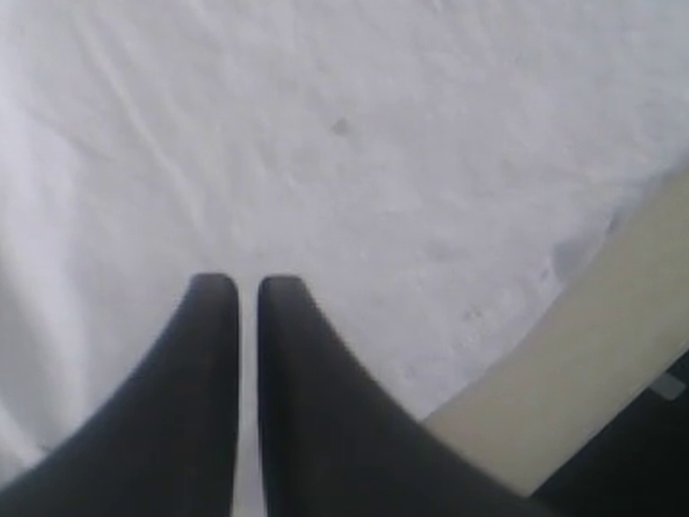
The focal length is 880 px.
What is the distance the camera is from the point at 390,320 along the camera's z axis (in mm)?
286

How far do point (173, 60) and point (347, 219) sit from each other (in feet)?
0.245

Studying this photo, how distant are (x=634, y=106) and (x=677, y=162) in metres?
0.025

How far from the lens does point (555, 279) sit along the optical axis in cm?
30.5

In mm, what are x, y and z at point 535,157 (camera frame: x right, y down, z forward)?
(64, -35, 306)

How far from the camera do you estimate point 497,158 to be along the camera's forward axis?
0.301 meters

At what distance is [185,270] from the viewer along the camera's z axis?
26.7 cm

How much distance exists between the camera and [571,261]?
0.308 meters

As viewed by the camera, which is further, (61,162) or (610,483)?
(610,483)

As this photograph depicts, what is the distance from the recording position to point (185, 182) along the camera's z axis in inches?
10.45

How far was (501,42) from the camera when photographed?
11.89 inches

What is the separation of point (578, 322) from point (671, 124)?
77 mm

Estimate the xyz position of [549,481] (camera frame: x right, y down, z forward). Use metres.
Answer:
(0.068, 0.074, 0.318)

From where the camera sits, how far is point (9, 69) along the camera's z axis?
0.807ft

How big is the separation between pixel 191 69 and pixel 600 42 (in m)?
0.146

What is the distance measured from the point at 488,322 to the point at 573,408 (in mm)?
50

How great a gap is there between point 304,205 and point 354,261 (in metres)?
0.024

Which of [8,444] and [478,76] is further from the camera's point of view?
[478,76]

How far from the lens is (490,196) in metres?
0.300

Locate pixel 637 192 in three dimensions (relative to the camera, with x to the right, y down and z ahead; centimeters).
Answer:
(10.1, -2.3, 31.9)

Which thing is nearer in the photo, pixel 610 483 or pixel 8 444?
pixel 8 444
